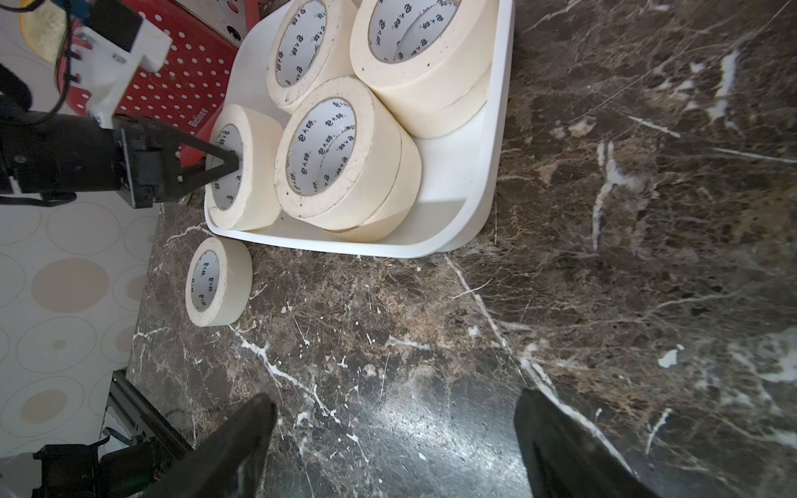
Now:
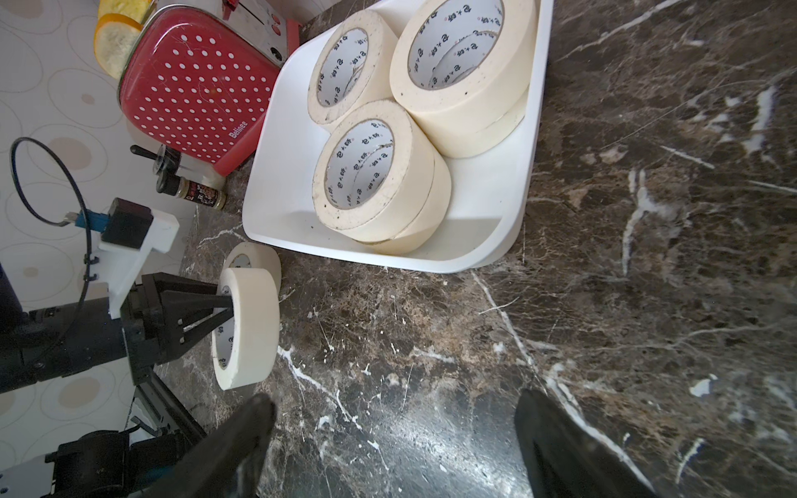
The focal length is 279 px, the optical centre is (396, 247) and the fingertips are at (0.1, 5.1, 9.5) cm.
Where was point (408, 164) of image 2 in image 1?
[371, 144]
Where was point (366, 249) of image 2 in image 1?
[334, 238]
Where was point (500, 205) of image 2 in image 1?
[471, 185]
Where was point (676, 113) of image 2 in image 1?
[643, 81]
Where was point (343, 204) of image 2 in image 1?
[307, 191]
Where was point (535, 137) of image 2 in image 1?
[502, 111]
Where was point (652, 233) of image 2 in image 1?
[621, 206]
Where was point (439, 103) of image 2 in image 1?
[402, 76]
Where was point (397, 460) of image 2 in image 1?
[377, 451]
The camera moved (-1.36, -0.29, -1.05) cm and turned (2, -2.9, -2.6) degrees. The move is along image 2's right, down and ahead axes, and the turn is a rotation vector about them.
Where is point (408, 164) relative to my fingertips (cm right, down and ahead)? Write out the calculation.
Same point in image 1: (371, 144)
Lens distortion: small
Corrected for the turn = (371, 144) rotated by (-2, 2.9, 2.6) degrees = (390, 155)
Shift in x = 390 - 408 = -18 px
Pixels from centre = 390 - 396 = -6 px
Depth = (focal length * move right - pixels from centre * move ahead) / shift = (279 * (-1.36) - (-6) * (-1.05)) / (-18) = (-379.44 - 6.3) / (-18) = -385.74 / (-18) = 21.4 cm
Right of the camera: about 0.9 cm
Down from the camera: about -5.9 cm
From the fingertips = (right, down, depth) - fingertips = (0.9, -5.9, 21.4) - (0.1, 5.1, 9.5) = (0.8, -11.0, 11.9) cm
Would closing now pinch that exact spot? no
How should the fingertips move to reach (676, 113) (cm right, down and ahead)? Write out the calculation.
Same point in image 1: (643, 81)
Lens distortion: small, but non-square pixels can throw off triangulation
Estimated depth: about 19.0 cm
Right of the camera: about 19.1 cm
Down from the camera: about -8.5 cm
From the fingertips = (right, down, depth) - fingertips = (19.1, -8.5, 19.0) - (0.1, 5.1, 9.5) = (19.0, -13.6, 9.5) cm
Would closing now pinch that exact spot? no
